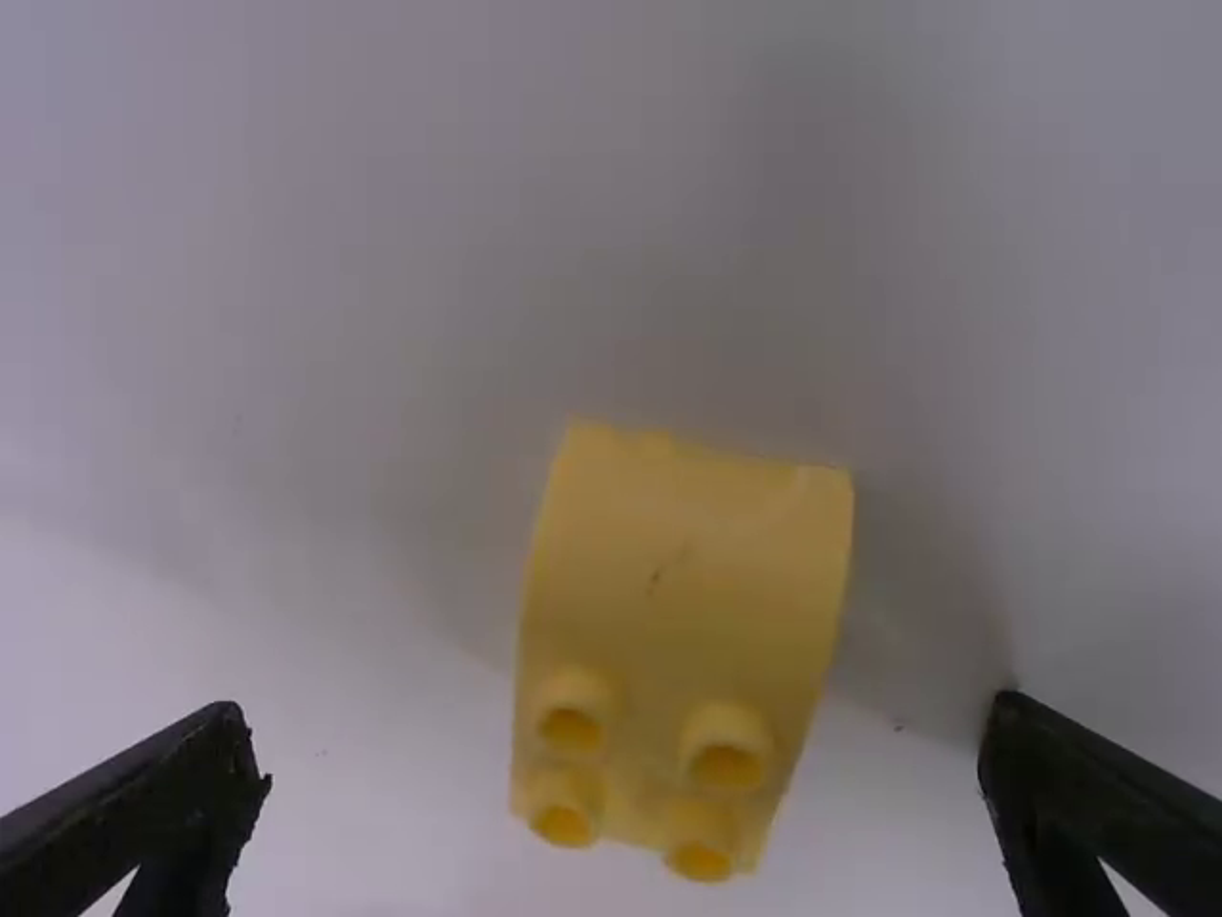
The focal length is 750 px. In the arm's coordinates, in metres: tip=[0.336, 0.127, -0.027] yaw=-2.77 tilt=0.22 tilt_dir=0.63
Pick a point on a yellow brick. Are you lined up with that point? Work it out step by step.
Yellow brick: at (673, 593)
Spot straight below the gripper: (618, 741)
Error right in the picture: about 0.007 m
Error up in the picture: about 0.028 m
Picture right, in the arm's axes = (cos(yaw), sin(yaw)) = (cos(-2.77), sin(-2.77)) = (-0.932, -0.363)
Picture up, in the arm's axes = (-sin(yaw), cos(yaw)) = (0.363, -0.932)
Move = error right * picture right + error up * picture up = 0.007 * (-0.932, -0.363) + 0.028 * (0.363, -0.932) = (0.004, -0.029) m
Goal = tip + move = (0.336, 0.127) + (0.004, -0.029) = (0.340, 0.098) m
Length of the move = sqrt(0.004^2 + (-0.029)^2) = 0.029 m
Lined up (within 0.02 m)? 0.029 >= 0.02, so no
